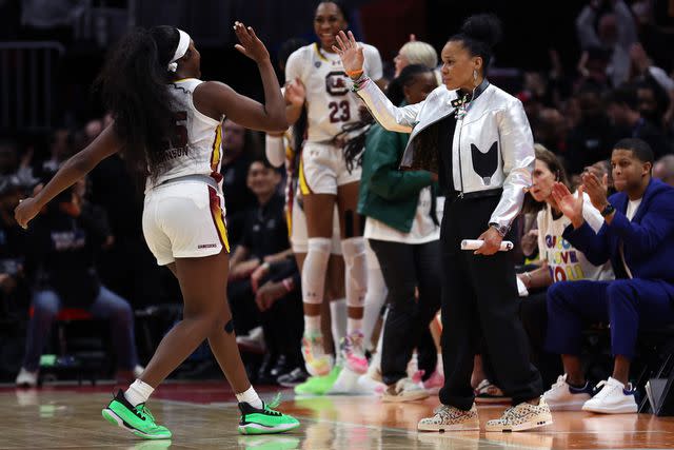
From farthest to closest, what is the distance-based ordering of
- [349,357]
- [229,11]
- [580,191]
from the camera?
[229,11], [349,357], [580,191]

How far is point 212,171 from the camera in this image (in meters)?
11.9

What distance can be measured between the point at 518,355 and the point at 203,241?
1599 mm

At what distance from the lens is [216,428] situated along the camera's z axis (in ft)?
41.3

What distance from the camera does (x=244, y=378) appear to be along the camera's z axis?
12.1m

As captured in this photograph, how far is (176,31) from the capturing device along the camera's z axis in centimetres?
1195

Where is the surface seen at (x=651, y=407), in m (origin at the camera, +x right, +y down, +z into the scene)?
(1.77, 1.03, 13.87)

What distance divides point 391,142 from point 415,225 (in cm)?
56

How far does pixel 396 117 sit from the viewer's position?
12219 mm

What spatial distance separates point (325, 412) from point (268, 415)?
2016 mm

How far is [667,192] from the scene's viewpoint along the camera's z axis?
14.2 m

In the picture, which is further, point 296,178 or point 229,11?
point 229,11

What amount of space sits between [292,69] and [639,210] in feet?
11.3

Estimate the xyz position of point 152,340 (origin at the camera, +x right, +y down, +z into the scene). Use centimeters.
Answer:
(-165, 103, 2195)

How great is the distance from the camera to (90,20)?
87.3ft

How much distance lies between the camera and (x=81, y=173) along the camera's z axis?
39.2ft

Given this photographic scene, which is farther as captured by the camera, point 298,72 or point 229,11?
point 229,11

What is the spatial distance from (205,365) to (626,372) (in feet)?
25.8

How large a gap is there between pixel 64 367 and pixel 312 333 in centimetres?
398

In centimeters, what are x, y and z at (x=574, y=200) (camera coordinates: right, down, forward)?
(131, -13, 1357)

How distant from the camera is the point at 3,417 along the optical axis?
13.9 meters

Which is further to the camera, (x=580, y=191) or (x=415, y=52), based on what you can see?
(x=415, y=52)

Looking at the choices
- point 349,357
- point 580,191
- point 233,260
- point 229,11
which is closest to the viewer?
point 580,191
